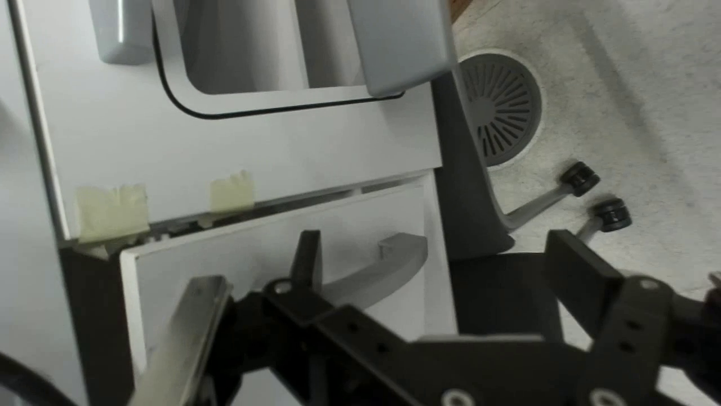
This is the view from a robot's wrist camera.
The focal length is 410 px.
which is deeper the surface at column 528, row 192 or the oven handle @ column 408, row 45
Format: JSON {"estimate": "surface at column 528, row 192"}
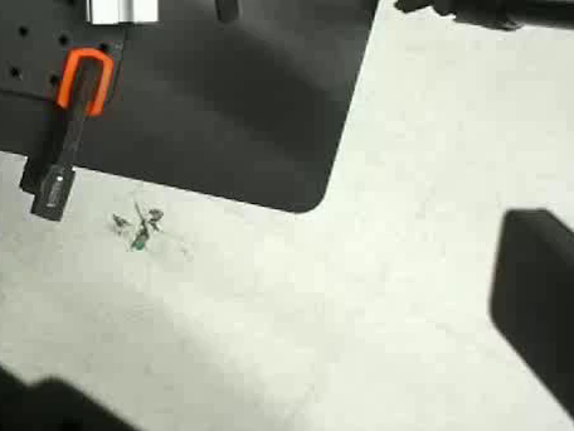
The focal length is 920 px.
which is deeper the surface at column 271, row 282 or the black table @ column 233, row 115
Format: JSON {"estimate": "surface at column 271, row 282"}
